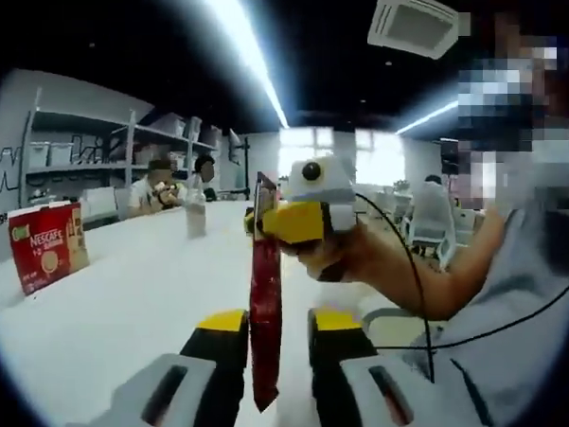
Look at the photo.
* **the spot at (146, 139) camera depth (meters):** 2.51
* **the spot at (140, 279) or the spot at (135, 161) in front:** spot at (140, 279)
* **the spot at (151, 135) depth (from camera) (meters):** 2.40
* **estimated depth of the spot at (177, 217) (meters):** 1.04
* **the spot at (135, 161) / the spot at (146, 139) distance (meters):** 0.44
